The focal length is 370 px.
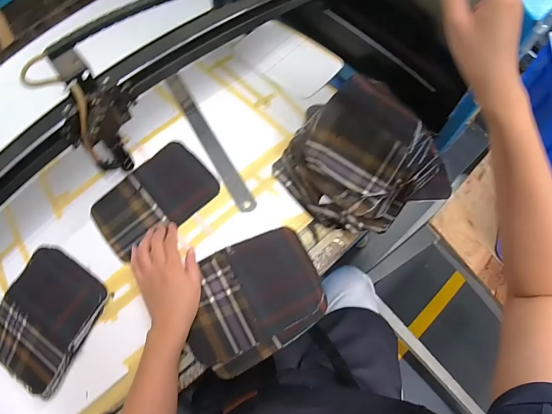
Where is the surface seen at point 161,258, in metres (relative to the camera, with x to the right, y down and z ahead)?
(-0.156, 0.070, 0.485)

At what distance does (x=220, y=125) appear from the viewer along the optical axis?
24.27 inches

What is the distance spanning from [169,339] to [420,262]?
110.4cm

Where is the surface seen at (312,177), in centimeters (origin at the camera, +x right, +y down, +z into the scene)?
(5.1, -4.2, 52.4)

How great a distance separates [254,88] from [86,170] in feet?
1.10

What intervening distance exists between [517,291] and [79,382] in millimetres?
571

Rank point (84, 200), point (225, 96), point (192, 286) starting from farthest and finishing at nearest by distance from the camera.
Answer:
point (225, 96)
point (84, 200)
point (192, 286)

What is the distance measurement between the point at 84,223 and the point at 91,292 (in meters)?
0.12

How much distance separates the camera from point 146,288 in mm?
476

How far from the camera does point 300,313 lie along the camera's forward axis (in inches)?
19.91

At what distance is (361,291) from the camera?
2.546ft

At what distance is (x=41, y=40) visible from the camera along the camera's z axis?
63.9 cm

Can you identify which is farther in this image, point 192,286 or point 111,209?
point 111,209

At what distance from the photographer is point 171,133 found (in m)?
0.60

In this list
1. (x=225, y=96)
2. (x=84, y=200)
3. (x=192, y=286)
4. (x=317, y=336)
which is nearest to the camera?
(x=192, y=286)

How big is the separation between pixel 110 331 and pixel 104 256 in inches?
4.43

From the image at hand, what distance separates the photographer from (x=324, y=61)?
667 millimetres

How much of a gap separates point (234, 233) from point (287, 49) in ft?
1.26

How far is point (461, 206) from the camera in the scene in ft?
2.03

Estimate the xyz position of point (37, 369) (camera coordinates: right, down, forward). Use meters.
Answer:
(-0.337, 0.226, 0.403)

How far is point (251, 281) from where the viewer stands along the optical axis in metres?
0.51

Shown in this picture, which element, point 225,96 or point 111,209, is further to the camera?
point 225,96

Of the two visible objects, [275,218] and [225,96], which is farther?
[225,96]
